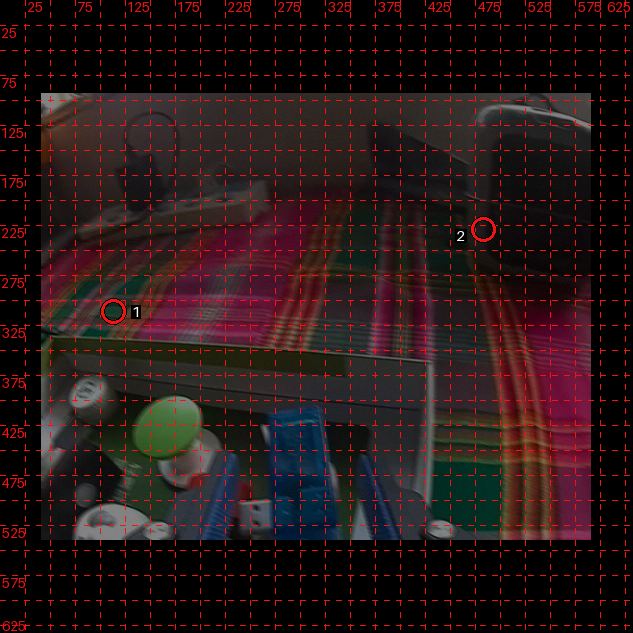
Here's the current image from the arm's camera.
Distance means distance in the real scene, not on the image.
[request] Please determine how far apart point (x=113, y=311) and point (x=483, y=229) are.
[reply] 0.303 m.
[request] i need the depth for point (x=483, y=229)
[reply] 0.243 m.
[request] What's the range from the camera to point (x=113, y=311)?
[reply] 0.278 m.
